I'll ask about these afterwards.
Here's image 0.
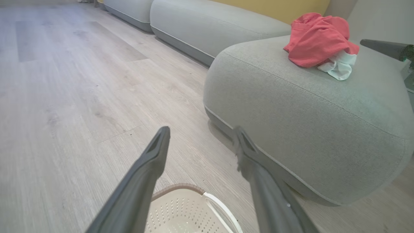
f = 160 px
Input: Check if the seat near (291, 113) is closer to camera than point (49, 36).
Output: Yes
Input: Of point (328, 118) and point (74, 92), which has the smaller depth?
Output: Point (328, 118)
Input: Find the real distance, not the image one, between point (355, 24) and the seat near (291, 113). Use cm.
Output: Approximately 149.4 centimeters
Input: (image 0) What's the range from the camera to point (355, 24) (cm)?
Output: Approximately 122.8 centimeters
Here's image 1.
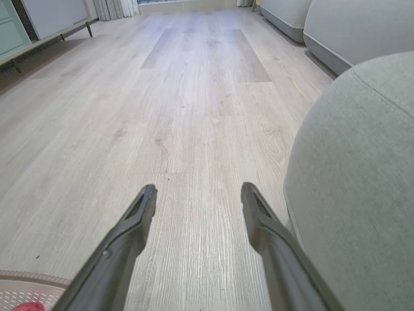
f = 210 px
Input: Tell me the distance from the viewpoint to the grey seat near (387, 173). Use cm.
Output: Approximately 18.2 centimeters
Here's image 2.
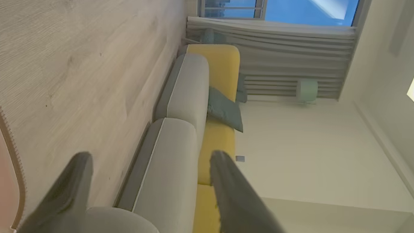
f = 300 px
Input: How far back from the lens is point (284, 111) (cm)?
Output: Approximately 417.4 centimeters
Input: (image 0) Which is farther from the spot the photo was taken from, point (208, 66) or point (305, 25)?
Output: Point (208, 66)
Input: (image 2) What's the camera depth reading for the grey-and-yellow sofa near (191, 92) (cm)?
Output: Approximately 238.5 centimeters
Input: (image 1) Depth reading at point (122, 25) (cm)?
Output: Approximately 254.1 centimeters
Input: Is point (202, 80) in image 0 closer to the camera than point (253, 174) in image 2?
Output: Yes
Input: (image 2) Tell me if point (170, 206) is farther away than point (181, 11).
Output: No
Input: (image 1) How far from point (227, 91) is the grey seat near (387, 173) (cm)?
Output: Approximately 91.4 centimeters
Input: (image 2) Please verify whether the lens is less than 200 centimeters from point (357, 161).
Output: No
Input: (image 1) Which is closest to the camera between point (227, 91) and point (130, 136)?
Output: Point (130, 136)
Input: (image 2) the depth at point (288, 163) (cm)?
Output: Approximately 327.7 centimeters
